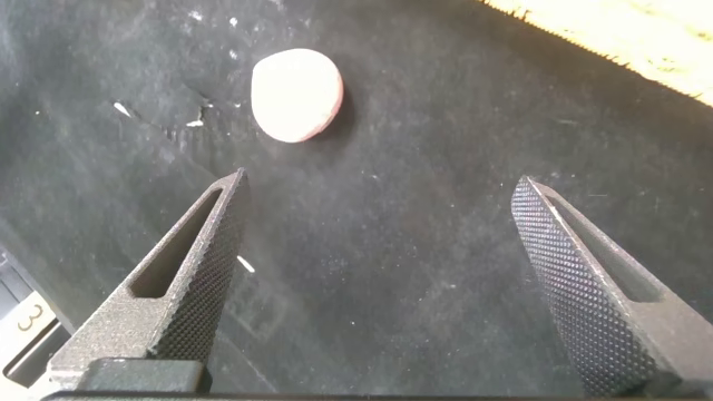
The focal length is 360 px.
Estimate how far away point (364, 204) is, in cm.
27.4
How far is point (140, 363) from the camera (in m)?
0.07
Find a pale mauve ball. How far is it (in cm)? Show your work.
Location: (298, 87)
Opposite edges: (296, 49), (296, 142)
Apparent size = 142 - 49 = 93 px
Real size ≈ 6.9 cm
Depth = focal length * real size / apparent size = 360 * 6.9 / 93 = 26.7 cm
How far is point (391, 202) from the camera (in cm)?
26.6
